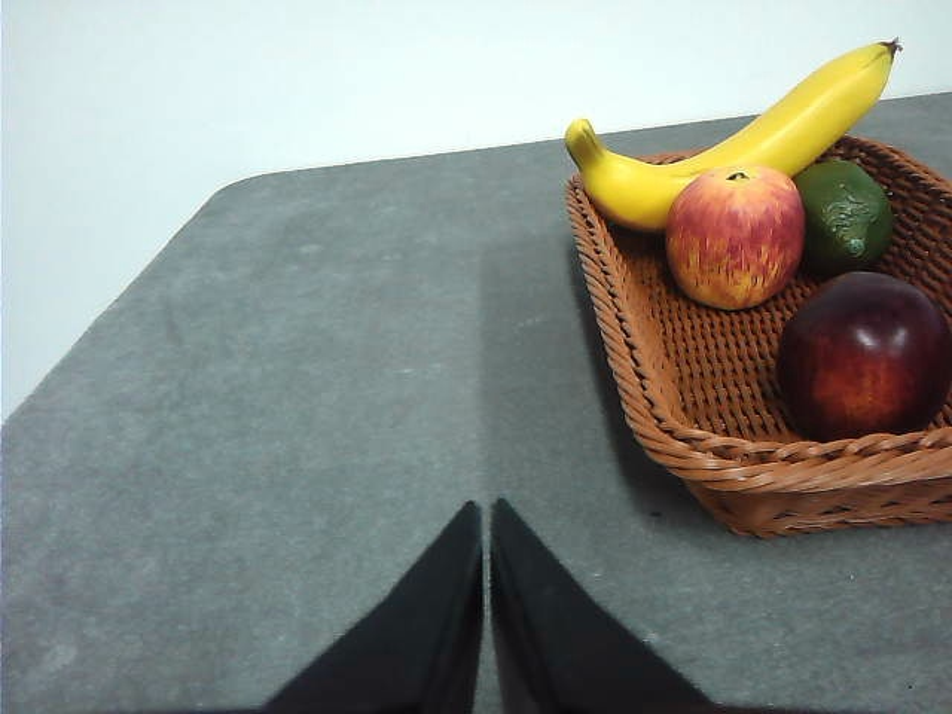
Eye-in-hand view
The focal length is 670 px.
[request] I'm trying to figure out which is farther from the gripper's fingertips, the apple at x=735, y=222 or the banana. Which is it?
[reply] the banana
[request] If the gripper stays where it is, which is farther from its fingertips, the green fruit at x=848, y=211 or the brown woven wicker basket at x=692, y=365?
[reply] the green fruit
